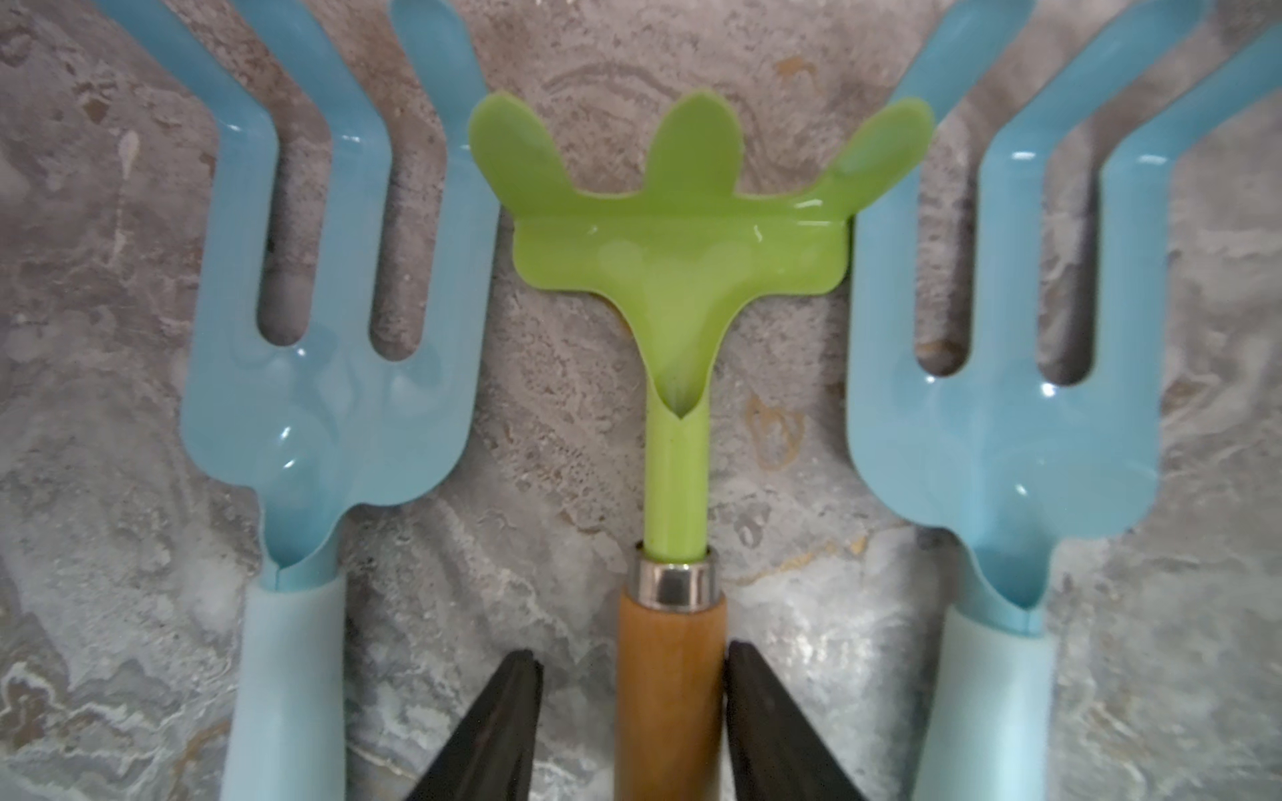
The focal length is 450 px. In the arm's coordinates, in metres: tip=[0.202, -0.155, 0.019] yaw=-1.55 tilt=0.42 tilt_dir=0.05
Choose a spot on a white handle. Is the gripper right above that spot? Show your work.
White handle: at (287, 749)
Spot straight below the gripper: (630, 663)
Error right in the image ≈ -0.070 m
Error up in the image ≈ -0.015 m
Image right, in the arm's axes = (cos(yaw), sin(yaw)) = (cos(-1.55), sin(-1.55)) = (0.021, -1.000)
Image up, in the arm's axes = (-sin(yaw), cos(yaw)) = (1.000, 0.021)
Move = error right × image right + error up × image up = -0.070 × (0.021, -1.000) + (-0.015) × (1.000, 0.021) = (-0.016, 0.070) m
New position = tip + move = (0.202, -0.155) + (-0.016, 0.070) = (0.186, -0.085) m
Distance to move = √((-0.016)² + 0.070²) = 0.072 m
Lined up (within 0.02 m)? 0.072 ≥ 0.02, so no
